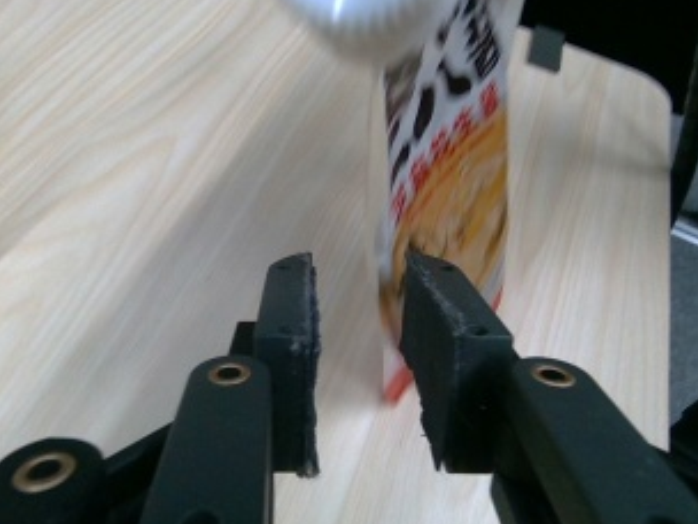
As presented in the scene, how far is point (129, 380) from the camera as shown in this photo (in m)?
0.163

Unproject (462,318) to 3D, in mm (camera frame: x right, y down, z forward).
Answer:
(18, 9, 81)

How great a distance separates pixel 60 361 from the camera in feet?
0.529

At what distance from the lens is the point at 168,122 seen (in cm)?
23.1

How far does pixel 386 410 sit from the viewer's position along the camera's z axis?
176mm

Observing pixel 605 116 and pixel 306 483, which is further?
pixel 605 116

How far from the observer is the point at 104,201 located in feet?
0.656

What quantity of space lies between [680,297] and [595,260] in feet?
3.755

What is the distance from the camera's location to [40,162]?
20.4 cm

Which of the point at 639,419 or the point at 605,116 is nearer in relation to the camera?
the point at 639,419

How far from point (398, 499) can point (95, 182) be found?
171 millimetres

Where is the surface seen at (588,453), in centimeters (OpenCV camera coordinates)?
(2.7, 2.2, 5.7)

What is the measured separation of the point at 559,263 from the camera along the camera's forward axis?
23.1 cm

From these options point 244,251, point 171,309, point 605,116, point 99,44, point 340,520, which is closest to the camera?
point 340,520

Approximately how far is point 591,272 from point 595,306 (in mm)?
18

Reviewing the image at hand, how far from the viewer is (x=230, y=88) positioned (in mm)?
253

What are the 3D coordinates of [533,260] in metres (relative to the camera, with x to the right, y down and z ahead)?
(0.083, 0.000, 0.229)

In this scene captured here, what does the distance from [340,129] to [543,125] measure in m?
0.118

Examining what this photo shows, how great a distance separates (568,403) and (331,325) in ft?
0.424

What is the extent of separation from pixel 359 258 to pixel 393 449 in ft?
0.254

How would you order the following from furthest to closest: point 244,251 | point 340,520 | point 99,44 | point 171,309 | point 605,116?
point 605,116, point 99,44, point 244,251, point 171,309, point 340,520

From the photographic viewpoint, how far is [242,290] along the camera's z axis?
0.625 ft

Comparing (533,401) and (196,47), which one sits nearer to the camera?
(533,401)
